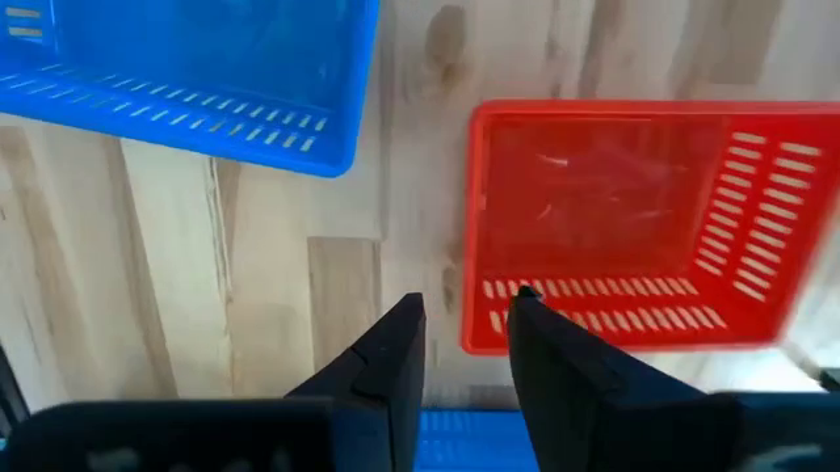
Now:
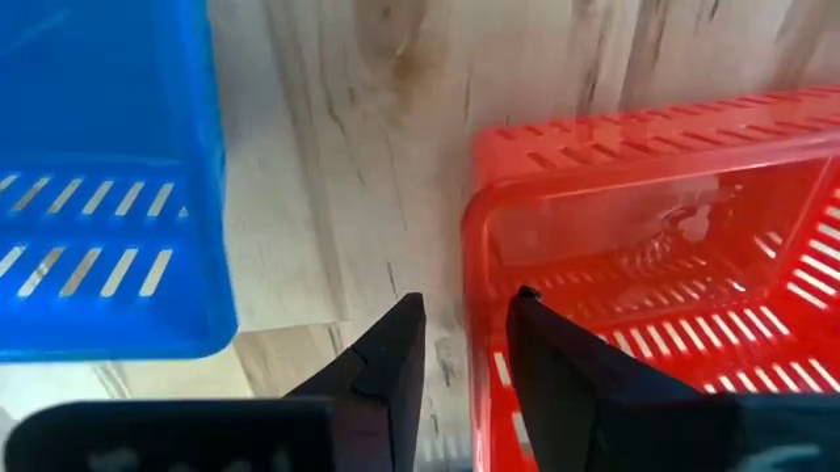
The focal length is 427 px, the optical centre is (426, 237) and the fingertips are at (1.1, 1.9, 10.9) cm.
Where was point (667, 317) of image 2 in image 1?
[610, 276]
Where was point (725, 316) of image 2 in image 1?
[652, 280]
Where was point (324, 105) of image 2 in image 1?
[401, 90]
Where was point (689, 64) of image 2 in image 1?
[617, 88]
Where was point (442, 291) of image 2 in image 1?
[453, 226]
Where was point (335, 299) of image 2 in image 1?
[382, 222]
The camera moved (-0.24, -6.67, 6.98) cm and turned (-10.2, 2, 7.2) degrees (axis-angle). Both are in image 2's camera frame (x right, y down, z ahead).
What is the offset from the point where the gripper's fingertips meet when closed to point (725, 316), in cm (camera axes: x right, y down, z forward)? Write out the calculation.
Same point in image 1: (652, 280)
Lens distortion: small
Corrected for the turn = (652, 280) rotated by (10.2, -2, -7.2) degrees = (633, 176)
Parallax in y = 176 − 316 = -140 px
Pixels from centre = 176 − 237 = -61 px
Depth = (focal length × move down − pixels from centre × move ahead) ÷ parallax = (427 × (-6.67) − (-61) × 6.98) ÷ (-140) = (-2848.09 − (-425.78)) ÷ (-140) = -2422.31 ÷ (-140) = 17.3 cm
Right of the camera ≈ 12.3 cm
Down from the camera ≈ 3.3 cm
Offset = (right, down, depth) − fingertips = (12.3, 3.3, 17.3) − (1.1, 1.9, 10.9) = (11.2, 1.4, 6.4) cm
Between the fingers? no
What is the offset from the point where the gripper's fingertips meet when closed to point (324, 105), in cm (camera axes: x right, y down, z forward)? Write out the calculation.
Same point in image 1: (401, 90)
Lens distortion: small
Corrected for the turn = (401, 90) rotated by (10.2, -2, -7.2) degrees = (358, 4)
Parallax in y = 4 − 105 = -101 px
Pixels from centre = 4 − 237 = -233 px
Depth = (focal length × move down − pixels from centre × move ahead) ÷ parallax = (427 × (-6.67) − (-233) × 6.98) ÷ (-101) = (-2848.09 − (-1626.34)) ÷ (-101) = -1221.75 ÷ (-101) = 12.1 cm
Right of the camera = (x − centre x) × depth ÷ focal length = (324 − 426) × 12.1 ÷ 427 = -2.9 cm
Down from the camera = (y − centre y) × depth ÷ focal length = (105 − 237) × 12.1 ÷ 427 = -3.7 cm
Offset = (right, down, depth) − fingertips = (-2.9, -3.7, 12.1) − (1.1, 1.9, 10.9) = (-4.0, -5.6, 1.2) cm
Between the fingers? no
